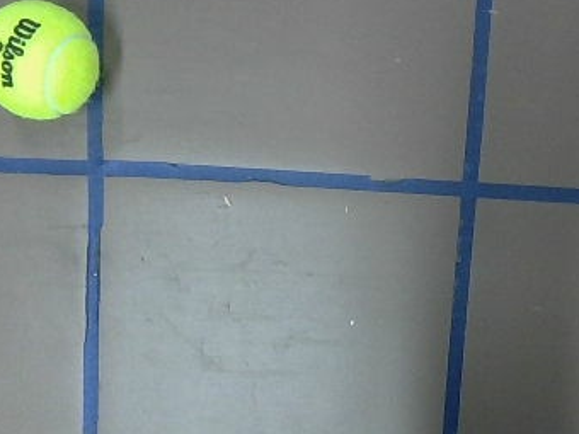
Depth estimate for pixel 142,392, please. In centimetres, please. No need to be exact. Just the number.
53

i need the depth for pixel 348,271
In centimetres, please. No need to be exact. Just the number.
51

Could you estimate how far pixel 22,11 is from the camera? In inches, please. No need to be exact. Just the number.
18

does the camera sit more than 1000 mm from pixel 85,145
No

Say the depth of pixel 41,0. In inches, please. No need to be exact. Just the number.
19

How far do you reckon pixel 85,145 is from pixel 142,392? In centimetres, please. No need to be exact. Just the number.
16

